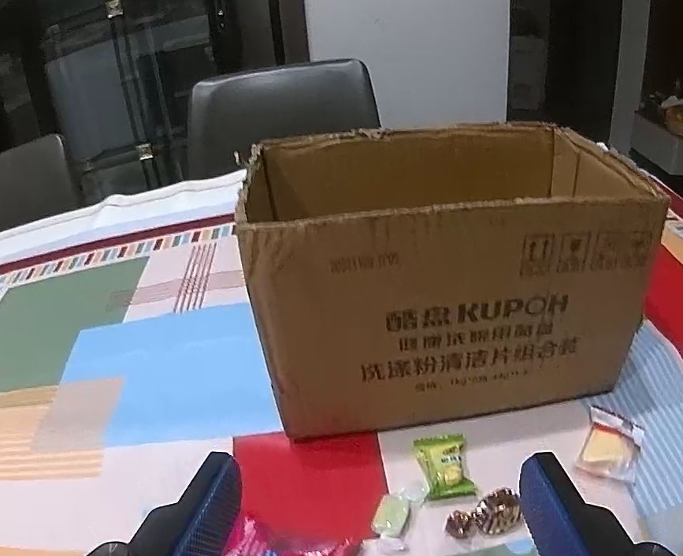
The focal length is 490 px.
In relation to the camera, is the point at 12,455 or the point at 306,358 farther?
the point at 12,455

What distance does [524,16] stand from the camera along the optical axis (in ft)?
10.36

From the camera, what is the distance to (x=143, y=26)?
4.206 feet

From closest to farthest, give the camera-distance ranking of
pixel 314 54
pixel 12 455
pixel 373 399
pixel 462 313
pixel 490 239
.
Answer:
pixel 490 239 → pixel 462 313 → pixel 373 399 → pixel 12 455 → pixel 314 54

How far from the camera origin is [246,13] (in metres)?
1.29

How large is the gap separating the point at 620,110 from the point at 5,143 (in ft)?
9.86

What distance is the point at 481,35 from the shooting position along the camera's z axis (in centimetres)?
127.3

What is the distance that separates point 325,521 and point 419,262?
15.5cm

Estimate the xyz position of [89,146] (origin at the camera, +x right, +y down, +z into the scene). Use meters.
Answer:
(-0.878, -0.476, 1.487)

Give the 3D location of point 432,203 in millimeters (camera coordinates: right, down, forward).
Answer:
(70, -59, 369)

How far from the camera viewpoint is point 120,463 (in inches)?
11.68

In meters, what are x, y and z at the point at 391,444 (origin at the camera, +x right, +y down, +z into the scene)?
(0.031, 0.105, 0.293)

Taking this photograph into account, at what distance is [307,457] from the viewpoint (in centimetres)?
29.1

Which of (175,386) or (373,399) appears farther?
(175,386)

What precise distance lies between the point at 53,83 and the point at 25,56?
0.15 metres

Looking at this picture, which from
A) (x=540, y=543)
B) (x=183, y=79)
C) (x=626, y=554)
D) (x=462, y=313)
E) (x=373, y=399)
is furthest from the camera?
(x=183, y=79)

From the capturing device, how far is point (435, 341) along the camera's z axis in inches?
10.13

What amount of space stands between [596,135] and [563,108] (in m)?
0.50

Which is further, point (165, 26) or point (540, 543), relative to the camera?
point (165, 26)

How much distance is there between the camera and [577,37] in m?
2.68

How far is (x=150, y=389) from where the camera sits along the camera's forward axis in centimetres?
35.4

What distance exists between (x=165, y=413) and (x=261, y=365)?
0.273ft

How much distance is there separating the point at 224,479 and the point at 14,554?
0.900 feet
